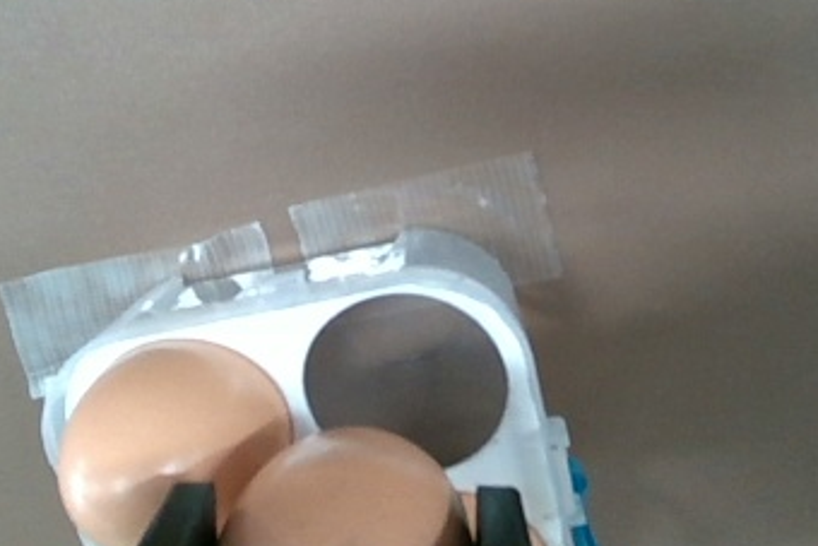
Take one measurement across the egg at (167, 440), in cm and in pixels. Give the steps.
True span ≈ 4.4 cm
Opposite edges: (87, 533), (240, 357)
Apparent span = √((240 − 87)² + (533 − 357)²) = 233 px
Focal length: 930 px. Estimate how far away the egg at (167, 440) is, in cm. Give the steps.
Depth = focal length × true span / apparent span = 930 × 4.4 / 233 = 17.6 cm
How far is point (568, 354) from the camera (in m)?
0.221
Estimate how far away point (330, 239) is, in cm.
21.8
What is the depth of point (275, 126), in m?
0.212
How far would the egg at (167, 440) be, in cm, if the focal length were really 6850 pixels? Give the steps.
Depth = focal length × true span / apparent span = 6850 × 4.4 / 233 = 129.4 cm
